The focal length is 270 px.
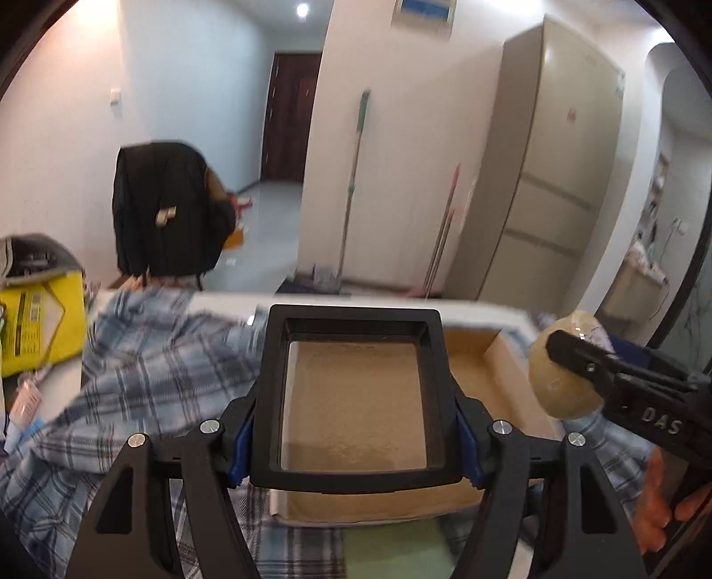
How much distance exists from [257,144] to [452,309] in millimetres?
4084

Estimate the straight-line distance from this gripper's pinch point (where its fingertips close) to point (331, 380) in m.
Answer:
0.034

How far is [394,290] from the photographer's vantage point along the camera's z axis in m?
1.748

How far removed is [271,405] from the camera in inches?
3.31

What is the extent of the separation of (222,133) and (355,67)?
2.053 m

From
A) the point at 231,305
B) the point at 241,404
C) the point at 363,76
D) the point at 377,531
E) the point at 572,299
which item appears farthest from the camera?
the point at 572,299

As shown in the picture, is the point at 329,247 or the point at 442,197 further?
the point at 329,247

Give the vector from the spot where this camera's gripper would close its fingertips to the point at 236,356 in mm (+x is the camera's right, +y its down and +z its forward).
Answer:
(-119, 21, 119)

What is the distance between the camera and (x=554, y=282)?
3.668ft

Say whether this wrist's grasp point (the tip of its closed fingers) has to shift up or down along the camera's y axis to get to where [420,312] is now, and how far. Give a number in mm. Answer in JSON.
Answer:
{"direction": "up", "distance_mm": 30}

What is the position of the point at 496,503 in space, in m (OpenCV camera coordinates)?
(0.032, 0.047, 0.044)

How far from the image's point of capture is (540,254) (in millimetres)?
1045

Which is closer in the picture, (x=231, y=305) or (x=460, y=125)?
(x=231, y=305)

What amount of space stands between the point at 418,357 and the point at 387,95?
1483 mm

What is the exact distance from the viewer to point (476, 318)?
398 millimetres

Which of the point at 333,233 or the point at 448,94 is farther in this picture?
the point at 333,233

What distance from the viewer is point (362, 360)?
104mm

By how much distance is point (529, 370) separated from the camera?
0.153 meters

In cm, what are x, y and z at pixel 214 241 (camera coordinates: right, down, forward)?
(-68.7, -28.8, 118.1)

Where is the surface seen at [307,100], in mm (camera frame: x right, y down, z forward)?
(-689, -2863, 3112)

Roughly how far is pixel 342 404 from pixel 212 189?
4.240 feet

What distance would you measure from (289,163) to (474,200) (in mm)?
3224

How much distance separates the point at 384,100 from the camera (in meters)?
1.130

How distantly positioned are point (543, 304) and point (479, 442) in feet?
4.855

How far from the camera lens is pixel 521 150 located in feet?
2.799

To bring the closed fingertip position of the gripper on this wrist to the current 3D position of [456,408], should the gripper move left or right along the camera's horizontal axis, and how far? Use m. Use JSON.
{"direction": "right", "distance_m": 0.036}

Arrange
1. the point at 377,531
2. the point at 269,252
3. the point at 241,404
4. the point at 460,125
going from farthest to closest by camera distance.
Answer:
the point at 269,252
the point at 460,125
the point at 377,531
the point at 241,404
